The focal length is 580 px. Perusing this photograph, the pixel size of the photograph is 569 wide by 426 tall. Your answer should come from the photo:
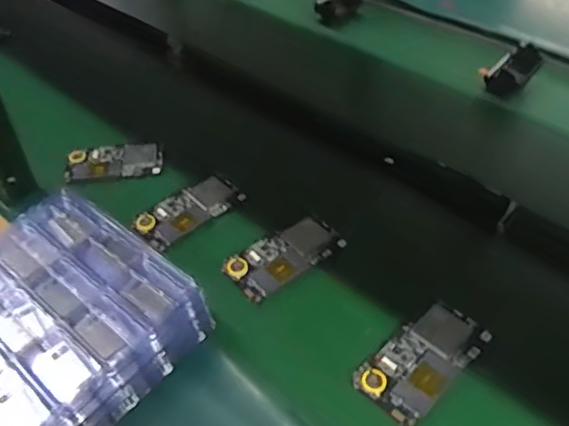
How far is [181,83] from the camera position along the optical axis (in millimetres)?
976

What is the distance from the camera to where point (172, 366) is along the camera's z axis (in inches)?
19.50

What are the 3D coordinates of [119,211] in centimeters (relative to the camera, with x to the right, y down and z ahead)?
(-20.2, -0.2, 69.5)

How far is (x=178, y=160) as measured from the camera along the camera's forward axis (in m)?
1.113

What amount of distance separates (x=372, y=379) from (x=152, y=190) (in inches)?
14.09

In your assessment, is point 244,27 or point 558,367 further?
point 244,27

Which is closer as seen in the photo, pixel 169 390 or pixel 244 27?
pixel 169 390

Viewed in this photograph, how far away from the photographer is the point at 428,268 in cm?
62.9

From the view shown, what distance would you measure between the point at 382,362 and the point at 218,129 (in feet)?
2.391

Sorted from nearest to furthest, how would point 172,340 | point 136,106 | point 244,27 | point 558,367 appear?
point 172,340 → point 558,367 → point 136,106 → point 244,27

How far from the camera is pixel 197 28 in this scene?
3.644 ft

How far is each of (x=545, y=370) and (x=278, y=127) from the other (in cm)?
73.7

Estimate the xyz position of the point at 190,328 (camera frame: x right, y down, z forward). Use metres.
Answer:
(-0.082, 0.100, 0.497)

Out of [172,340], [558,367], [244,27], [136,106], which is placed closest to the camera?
[172,340]

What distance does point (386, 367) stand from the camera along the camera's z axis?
1.651 ft

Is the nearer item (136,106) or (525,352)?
(525,352)

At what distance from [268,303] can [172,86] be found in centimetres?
53.5

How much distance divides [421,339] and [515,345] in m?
0.155

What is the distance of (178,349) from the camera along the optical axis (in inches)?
19.50

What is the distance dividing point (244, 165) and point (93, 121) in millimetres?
440

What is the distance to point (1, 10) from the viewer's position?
100.6 centimetres

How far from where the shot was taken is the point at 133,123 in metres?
0.949

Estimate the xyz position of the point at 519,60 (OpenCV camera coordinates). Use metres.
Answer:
(0.308, -0.201, 0.778)
